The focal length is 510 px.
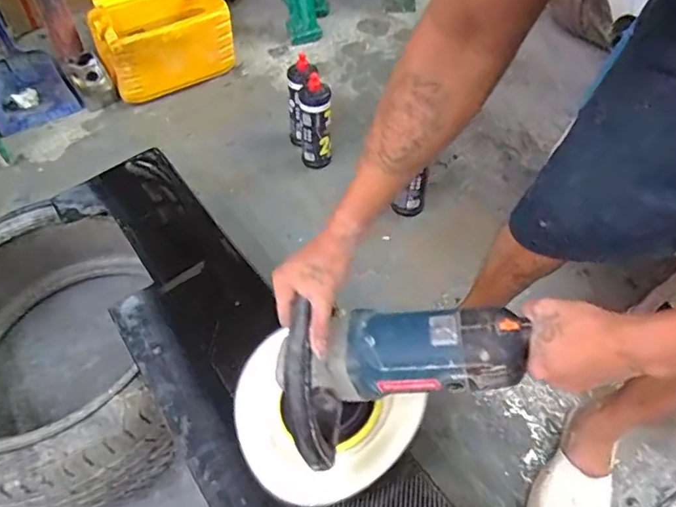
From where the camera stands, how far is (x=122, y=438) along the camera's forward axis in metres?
0.762

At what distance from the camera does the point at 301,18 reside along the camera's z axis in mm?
1799

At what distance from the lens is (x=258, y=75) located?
5.601ft

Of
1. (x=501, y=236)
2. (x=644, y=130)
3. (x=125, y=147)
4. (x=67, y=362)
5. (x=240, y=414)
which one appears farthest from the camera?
(x=125, y=147)

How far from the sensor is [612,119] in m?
0.582

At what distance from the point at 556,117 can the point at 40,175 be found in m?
1.492

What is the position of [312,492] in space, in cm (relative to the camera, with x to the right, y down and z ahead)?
(-3.3, 28.4, 62.0)

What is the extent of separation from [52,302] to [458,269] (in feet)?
3.615

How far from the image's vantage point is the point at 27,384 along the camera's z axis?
3.389ft

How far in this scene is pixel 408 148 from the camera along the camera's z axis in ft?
1.513

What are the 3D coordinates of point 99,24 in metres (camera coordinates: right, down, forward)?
(-0.761, -0.729, 1.562)

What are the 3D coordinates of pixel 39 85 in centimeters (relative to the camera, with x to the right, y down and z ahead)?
(-105.7, -59.4, 172.1)

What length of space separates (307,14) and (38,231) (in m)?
1.199

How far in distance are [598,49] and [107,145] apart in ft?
4.619

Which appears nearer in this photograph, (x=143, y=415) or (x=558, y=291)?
(x=143, y=415)

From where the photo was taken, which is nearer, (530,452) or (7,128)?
(530,452)

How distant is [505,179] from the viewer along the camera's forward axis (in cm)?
152.7

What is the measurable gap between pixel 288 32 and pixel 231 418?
152.5cm

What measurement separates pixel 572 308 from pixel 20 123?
1.801m

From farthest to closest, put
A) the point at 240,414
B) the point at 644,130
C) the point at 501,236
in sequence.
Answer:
the point at 501,236
the point at 240,414
the point at 644,130

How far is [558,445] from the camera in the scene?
975 millimetres

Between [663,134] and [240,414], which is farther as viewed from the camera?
[240,414]

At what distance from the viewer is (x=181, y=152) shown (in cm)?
141.5
